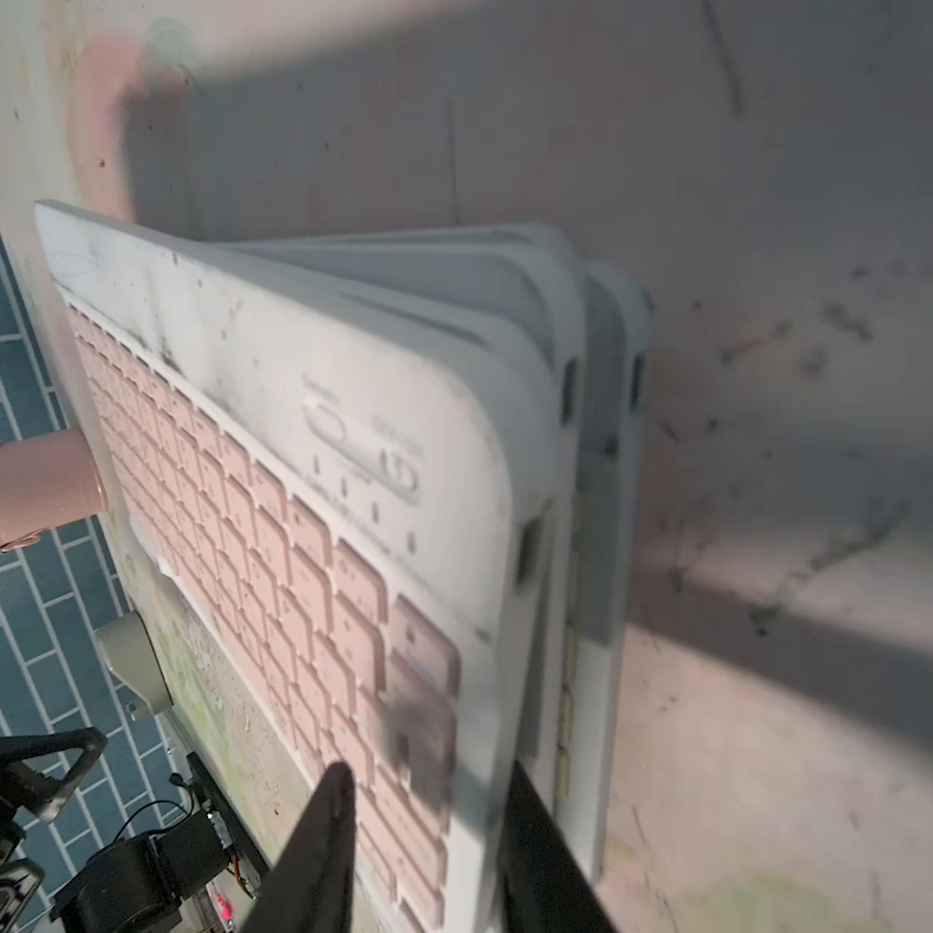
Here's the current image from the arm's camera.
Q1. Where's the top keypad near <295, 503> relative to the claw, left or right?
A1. left

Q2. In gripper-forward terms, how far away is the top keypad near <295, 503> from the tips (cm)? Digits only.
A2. 2.7

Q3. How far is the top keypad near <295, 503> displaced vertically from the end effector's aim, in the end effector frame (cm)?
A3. up: 3.9

